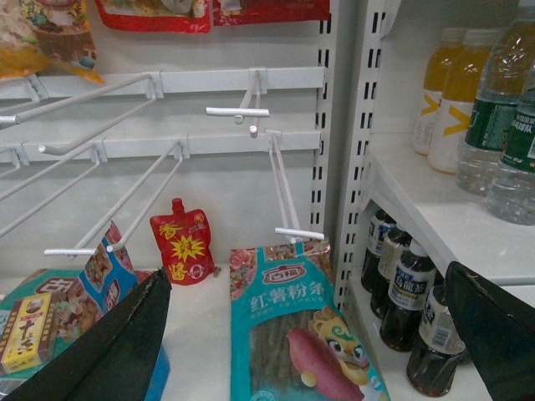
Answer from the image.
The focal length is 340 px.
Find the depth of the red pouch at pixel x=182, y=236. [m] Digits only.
0.598
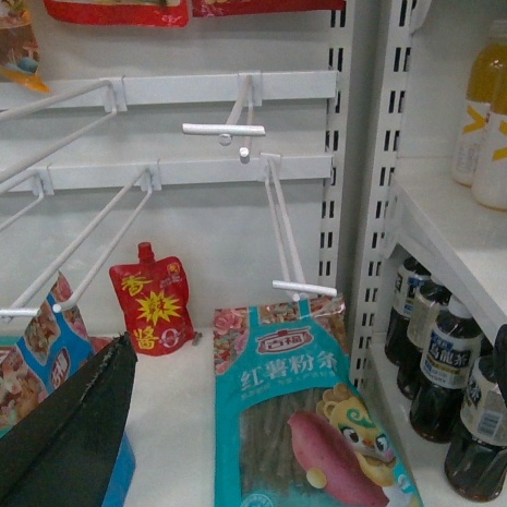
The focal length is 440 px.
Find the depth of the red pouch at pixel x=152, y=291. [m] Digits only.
0.597
